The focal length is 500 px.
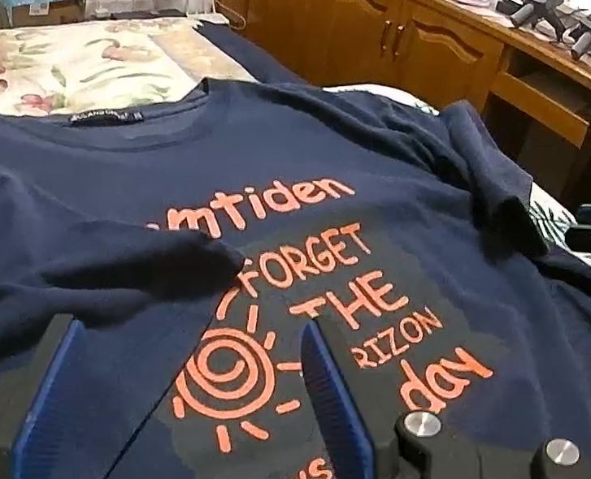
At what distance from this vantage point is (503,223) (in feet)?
1.127

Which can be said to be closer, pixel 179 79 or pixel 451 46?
pixel 179 79

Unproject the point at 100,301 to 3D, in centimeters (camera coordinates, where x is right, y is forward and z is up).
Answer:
(-8.9, 21.7, -3.0)

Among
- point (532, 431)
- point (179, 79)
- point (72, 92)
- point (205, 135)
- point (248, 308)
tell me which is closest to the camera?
point (532, 431)

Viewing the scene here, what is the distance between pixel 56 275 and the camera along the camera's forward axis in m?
0.218

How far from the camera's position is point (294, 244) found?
0.293 m

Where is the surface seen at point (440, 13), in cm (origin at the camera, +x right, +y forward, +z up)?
(45.0, 132.0, 64.1)

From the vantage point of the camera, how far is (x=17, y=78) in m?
0.963

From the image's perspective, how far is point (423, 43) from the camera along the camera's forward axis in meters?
1.395

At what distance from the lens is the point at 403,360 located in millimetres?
248

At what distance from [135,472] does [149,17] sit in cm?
215.9

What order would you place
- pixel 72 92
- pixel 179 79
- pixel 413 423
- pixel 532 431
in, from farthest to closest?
1. pixel 179 79
2. pixel 72 92
3. pixel 532 431
4. pixel 413 423

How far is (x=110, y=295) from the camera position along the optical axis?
22.2 centimetres

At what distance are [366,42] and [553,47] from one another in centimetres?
64.4

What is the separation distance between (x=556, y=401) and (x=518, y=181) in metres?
0.191

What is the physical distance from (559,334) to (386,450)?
0.237m

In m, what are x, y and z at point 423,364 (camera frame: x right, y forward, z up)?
(0.068, 0.249, -0.064)

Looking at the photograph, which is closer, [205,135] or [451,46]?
[205,135]

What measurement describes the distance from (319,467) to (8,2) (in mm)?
1948

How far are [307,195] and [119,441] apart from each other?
0.646 feet

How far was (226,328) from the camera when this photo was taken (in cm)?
23.7

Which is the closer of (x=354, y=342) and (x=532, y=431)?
(x=532, y=431)

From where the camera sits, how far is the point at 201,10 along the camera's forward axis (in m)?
2.165
